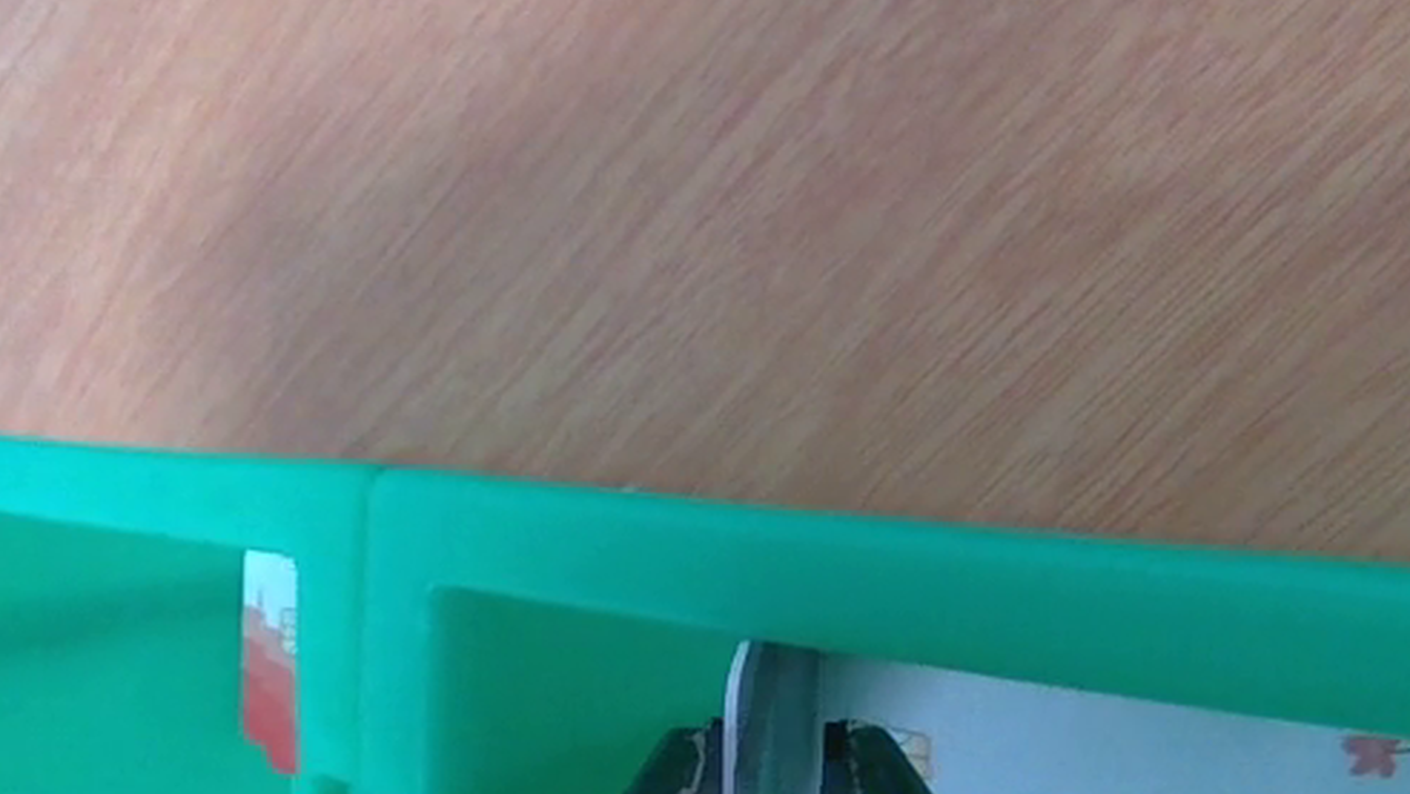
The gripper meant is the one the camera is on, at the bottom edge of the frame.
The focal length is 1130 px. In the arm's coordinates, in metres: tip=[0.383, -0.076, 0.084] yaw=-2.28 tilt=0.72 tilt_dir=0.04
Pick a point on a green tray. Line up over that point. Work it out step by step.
Green tray: at (1007, 568)
Spot straight below the gripper: (977, 686)
Error right in the image ~ 0.023 m
Error up in the image ~ 0.021 m
Image right, in the arm's axes = (cos(yaw), sin(yaw)) = (cos(-2.28), sin(-2.28)) = (-0.651, -0.759)
Image up, in the arm's axes = (-sin(yaw), cos(yaw)) = (0.759, -0.651)
Move = error right * image right + error up * image up = 0.023 * (-0.651, -0.759) + 0.021 * (0.759, -0.651) = (0.001, -0.031) m
Target = tip + move = (0.383, -0.076) + (0.001, -0.031) = (0.384, -0.107) m
Length of the move = sqrt(0.001**2 + (-0.031)**2) = 0.031 m
Already lined up (within 0.02 m)? 0.031 >= 0.02, so no
